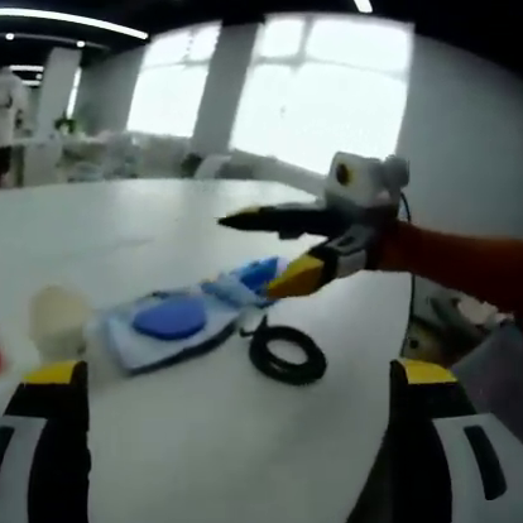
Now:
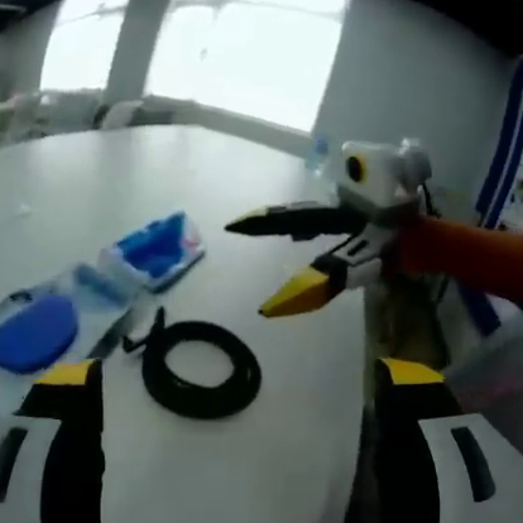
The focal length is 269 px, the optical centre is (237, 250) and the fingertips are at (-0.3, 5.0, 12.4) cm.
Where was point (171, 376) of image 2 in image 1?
[271, 353]
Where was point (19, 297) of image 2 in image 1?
[158, 295]
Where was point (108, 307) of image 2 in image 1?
[228, 309]
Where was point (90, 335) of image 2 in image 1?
[216, 324]
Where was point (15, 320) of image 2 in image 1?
[156, 308]
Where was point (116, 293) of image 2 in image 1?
[235, 301]
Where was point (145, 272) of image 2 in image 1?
[253, 291]
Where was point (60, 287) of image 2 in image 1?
[190, 292]
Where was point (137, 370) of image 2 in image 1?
[247, 349]
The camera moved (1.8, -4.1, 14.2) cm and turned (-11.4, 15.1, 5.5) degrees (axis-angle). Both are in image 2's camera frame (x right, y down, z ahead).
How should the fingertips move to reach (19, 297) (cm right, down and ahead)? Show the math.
In image 1: (158, 295)
Lens distortion: too large to triangulate
Depth ≈ 21.8 cm
Right of the camera ≈ -23.7 cm
Down from the camera ≈ 5.1 cm
From the fingertips = (right, down, depth) - fingertips = (-23.7, 5.1, 21.8) - (-0.3, 5.0, 12.4) = (-23.4, 0.1, 9.4) cm
Would closing now pinch that exact spot? no
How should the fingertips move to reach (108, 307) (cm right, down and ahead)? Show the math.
In image 1: (228, 309)
Lens distortion: too large to triangulate
Depth ≈ 24.1 cm
Right of the camera ≈ -12.8 cm
Down from the camera ≈ 5.6 cm
From the fingertips = (right, down, depth) - fingertips = (-12.8, 5.6, 24.1) - (-0.3, 5.0, 12.4) = (-12.5, 0.6, 11.7) cm
Would closing now pinch that exact spot? no
